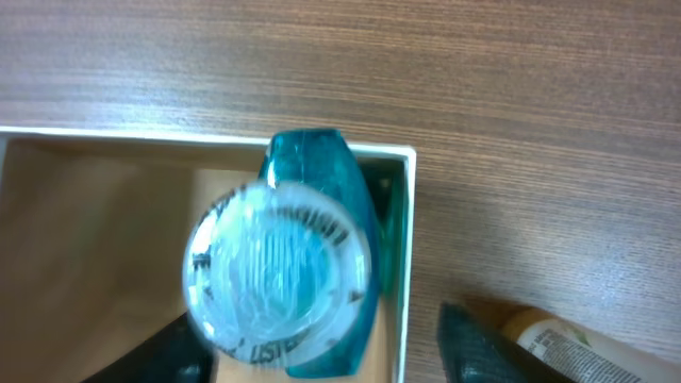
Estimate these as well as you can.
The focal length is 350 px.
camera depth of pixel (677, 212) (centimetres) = 21.8
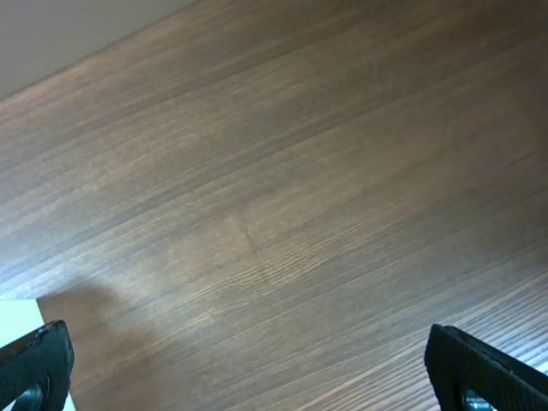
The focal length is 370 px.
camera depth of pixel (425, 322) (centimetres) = 40.6
